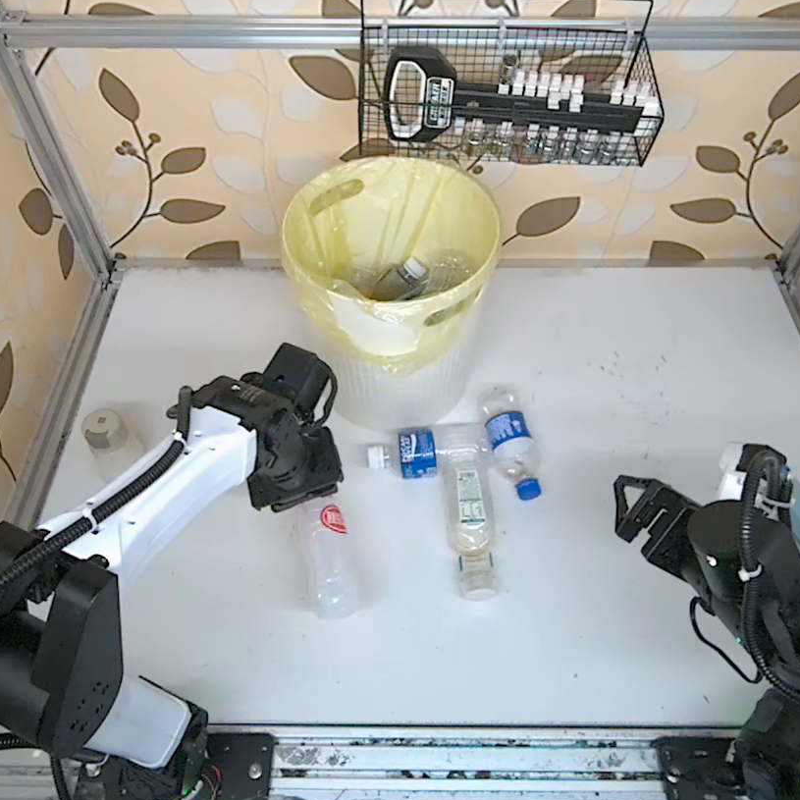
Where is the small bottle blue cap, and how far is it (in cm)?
(509, 436), 95.5 cm
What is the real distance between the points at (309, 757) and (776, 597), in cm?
50.9
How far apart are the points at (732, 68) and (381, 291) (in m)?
0.568
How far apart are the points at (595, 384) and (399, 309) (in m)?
0.432
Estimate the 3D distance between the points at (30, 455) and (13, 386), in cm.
11.2
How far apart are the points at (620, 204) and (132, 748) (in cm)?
98.4
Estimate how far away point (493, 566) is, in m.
0.875
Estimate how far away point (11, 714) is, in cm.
43.7
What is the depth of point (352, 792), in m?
0.742
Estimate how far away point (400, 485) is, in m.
0.952
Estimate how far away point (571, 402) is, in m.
1.053
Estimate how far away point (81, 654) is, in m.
0.428
